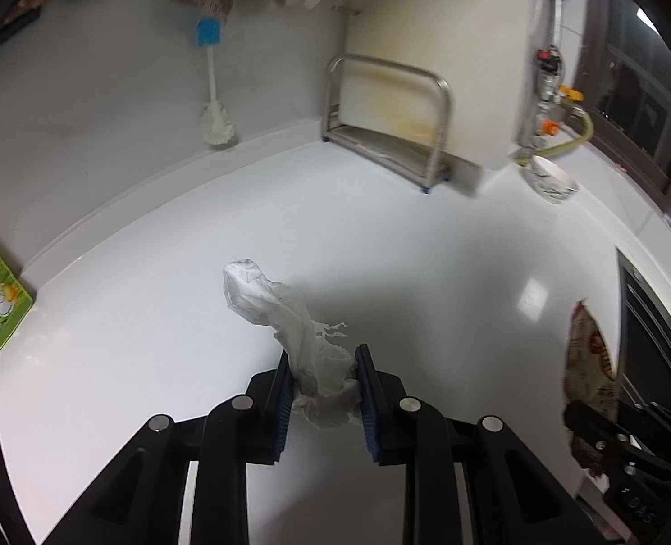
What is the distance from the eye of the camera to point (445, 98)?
0.262 meters

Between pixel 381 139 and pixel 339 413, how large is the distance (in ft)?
1.372

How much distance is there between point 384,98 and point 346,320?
1.037ft

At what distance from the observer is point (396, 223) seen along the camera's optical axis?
0.317 meters

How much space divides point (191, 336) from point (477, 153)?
1.213 ft

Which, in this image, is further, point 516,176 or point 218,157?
point 516,176

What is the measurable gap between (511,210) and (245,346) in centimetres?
42.6

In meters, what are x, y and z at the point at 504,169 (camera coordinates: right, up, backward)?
(0.359, 0.222, -0.478)

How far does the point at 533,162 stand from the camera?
412 millimetres

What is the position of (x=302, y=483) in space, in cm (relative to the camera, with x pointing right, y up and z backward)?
(-2.1, -13.8, -14.2)

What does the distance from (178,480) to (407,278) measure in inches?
9.70

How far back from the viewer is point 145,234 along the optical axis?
280mm

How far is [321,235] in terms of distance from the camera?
0.962ft

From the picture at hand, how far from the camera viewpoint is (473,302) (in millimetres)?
250

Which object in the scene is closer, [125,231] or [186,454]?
[186,454]

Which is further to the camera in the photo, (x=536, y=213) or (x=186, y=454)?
(x=536, y=213)

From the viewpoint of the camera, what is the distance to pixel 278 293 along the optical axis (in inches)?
5.07

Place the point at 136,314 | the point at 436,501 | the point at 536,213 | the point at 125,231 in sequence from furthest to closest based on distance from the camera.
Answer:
the point at 536,213 → the point at 125,231 → the point at 136,314 → the point at 436,501

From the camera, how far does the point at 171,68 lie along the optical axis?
215 mm

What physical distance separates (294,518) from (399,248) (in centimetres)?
26.4

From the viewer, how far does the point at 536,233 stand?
34.3 centimetres

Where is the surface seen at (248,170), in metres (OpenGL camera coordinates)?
(-0.128, 0.152, -0.376)

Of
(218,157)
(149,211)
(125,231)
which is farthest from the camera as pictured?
(218,157)
